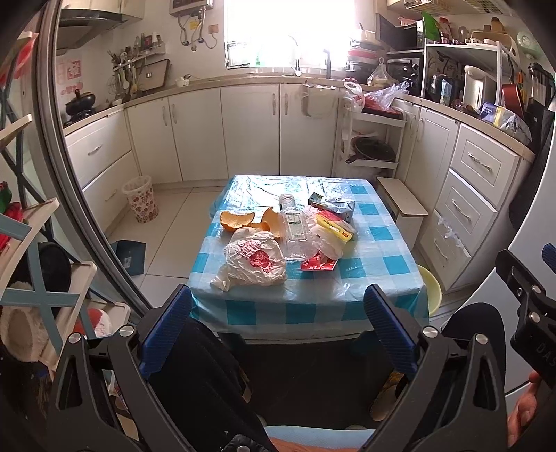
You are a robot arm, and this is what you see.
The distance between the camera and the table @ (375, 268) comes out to 16.5 inches.
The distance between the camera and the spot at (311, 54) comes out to 54.2 inches.
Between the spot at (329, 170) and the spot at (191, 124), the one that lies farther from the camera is the spot at (329, 170).
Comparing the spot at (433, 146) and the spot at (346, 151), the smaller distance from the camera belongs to the spot at (433, 146).
